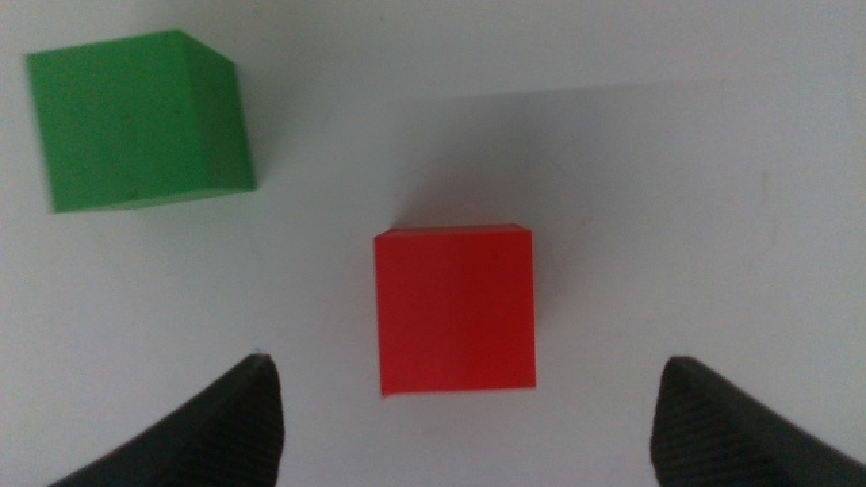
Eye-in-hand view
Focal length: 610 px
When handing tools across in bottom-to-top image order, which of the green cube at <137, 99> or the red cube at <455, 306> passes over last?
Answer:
the green cube
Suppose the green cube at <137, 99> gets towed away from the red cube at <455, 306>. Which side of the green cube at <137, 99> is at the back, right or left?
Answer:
right
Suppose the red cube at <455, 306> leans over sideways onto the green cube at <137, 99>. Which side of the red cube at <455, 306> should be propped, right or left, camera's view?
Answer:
left
